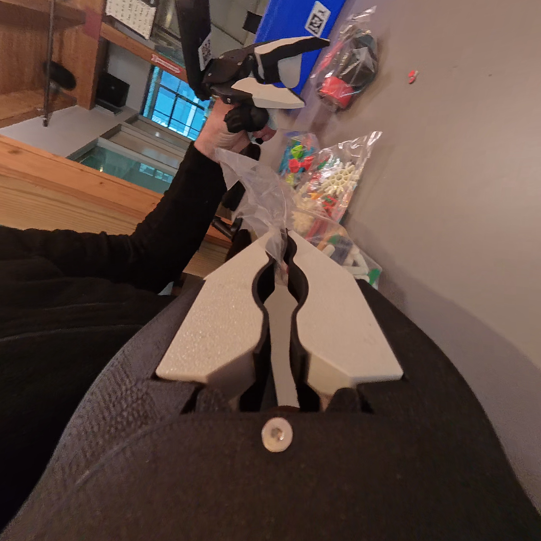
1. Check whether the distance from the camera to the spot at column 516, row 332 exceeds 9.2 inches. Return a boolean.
False
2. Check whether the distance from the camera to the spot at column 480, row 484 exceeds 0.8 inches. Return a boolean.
True
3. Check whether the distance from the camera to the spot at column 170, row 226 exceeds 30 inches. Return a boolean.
False
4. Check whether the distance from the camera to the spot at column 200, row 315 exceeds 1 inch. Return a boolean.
True
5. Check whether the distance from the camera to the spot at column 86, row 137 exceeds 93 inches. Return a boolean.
True
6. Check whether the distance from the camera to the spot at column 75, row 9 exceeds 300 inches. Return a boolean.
False
